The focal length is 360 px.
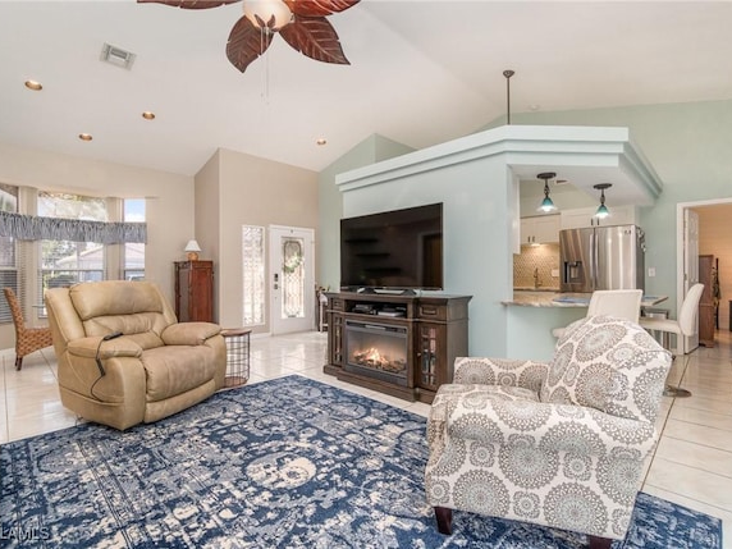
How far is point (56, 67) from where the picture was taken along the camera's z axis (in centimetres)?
388

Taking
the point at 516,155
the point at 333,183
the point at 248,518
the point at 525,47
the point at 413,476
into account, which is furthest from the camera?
the point at 333,183

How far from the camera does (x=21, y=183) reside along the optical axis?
5143mm

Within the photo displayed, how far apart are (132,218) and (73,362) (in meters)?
4.28

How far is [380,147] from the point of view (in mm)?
6224

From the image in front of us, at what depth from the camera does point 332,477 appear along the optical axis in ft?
6.55

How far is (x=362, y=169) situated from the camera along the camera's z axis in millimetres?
4489

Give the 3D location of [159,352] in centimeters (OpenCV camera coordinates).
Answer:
(-166, 63, 291)

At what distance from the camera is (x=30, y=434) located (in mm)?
2577

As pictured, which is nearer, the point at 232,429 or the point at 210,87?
the point at 232,429

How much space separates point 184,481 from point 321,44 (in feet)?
9.71

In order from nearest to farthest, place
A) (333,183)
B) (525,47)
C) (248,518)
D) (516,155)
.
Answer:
1. (248,518)
2. (516,155)
3. (525,47)
4. (333,183)

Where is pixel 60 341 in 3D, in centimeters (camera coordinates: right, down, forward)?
(-237, 52, 282)

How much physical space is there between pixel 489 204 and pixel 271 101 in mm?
3395

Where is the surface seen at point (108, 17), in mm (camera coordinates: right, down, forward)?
(-2421, -2418, 3405)

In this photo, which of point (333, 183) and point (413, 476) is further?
point (333, 183)

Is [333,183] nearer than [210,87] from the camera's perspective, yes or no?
No

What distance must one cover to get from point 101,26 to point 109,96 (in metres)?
1.12

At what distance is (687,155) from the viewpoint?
4778 mm

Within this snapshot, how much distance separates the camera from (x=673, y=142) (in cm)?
485

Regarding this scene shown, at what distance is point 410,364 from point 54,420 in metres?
2.88

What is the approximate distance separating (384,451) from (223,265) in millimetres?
4683

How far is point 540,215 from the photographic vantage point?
6285mm
